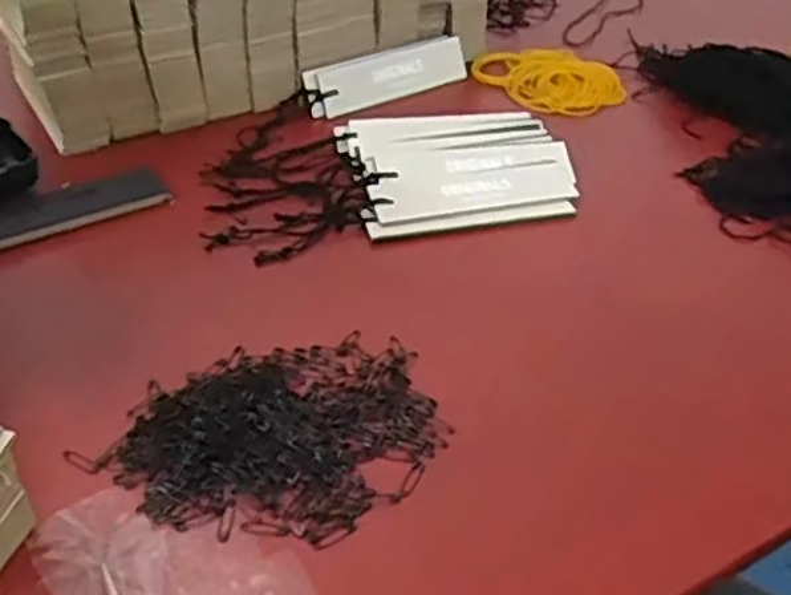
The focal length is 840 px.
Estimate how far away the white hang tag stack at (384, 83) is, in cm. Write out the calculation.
Endpoints: (310, 98), (463, 57)
Real span ~ 11.8 cm
Apparent span = sqrt((463 - 310)**2 + (98 - 57)**2) = 158 px
Distance from the camera = focal length * real span / apparent span = 840 * 11.8 / 158 = 62.7 cm
